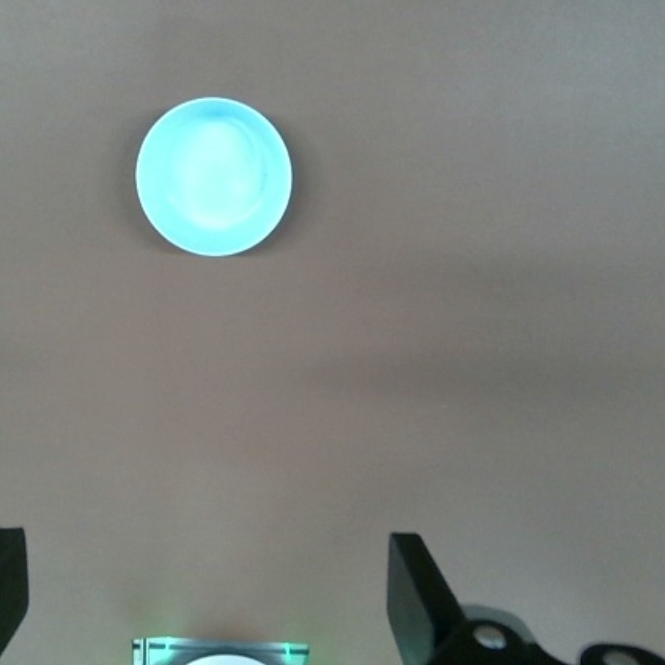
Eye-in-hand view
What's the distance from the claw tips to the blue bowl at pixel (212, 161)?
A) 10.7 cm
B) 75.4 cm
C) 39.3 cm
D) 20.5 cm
C)

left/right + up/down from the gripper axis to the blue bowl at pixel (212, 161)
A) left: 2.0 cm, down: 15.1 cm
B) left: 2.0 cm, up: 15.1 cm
B)

